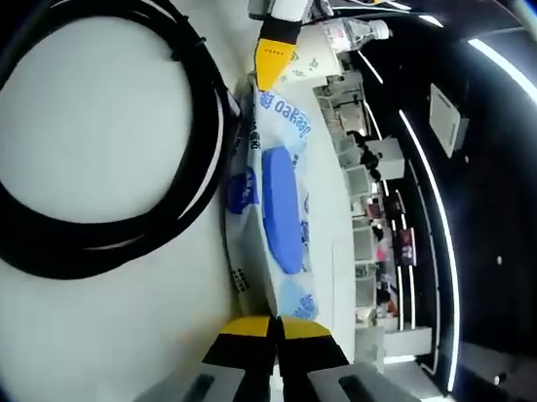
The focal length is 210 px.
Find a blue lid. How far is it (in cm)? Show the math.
Pixel: (283, 227)
Endpoints: (274, 148), (286, 272)
Apparent span = sqrt((286 - 274)**2 + (272 - 148)**2) = 125 px
Actual span ~ 9.7 cm
Distance from the camera = focal length * actual span / apparent span = 210 * 9.7 / 125 = 16.3 cm
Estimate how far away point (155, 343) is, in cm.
6.7
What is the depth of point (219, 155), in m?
0.110
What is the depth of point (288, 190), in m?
0.171
